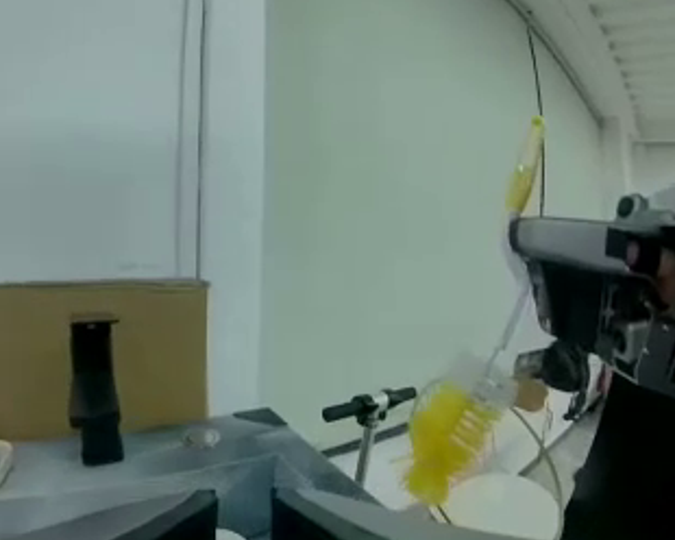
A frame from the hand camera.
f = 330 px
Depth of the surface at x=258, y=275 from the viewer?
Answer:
roughly 48.2cm
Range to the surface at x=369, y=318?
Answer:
roughly 95.2cm
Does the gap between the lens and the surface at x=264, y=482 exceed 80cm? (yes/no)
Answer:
no
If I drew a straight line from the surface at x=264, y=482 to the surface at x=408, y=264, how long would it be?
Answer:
roughly 81.1cm
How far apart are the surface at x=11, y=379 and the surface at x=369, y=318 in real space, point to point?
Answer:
roughly 84.4cm
